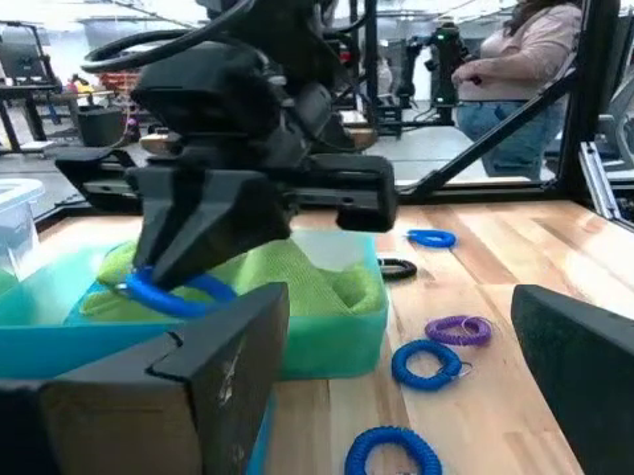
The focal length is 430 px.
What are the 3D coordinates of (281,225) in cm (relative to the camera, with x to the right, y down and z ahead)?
(-1.9, -0.6, 24.0)

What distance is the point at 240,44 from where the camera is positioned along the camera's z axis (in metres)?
0.24

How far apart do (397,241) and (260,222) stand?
33.5cm

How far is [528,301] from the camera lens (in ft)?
0.31

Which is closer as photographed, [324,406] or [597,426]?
[597,426]

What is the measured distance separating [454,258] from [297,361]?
10.36 inches

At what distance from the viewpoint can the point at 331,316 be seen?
27.8cm

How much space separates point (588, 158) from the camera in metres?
0.63

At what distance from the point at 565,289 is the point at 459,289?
4.18 inches

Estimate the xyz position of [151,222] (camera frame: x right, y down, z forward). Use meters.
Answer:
(-0.082, -0.007, 0.221)

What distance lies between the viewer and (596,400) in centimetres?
7.0

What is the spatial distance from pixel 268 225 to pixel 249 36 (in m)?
0.10

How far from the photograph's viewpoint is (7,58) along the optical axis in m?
3.93

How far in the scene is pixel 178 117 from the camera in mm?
240

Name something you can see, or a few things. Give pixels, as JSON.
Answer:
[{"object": "person", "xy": [522, 65]}]

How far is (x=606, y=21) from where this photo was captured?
570 mm

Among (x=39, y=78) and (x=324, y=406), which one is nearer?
(x=324, y=406)

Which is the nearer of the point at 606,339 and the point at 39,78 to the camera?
the point at 606,339
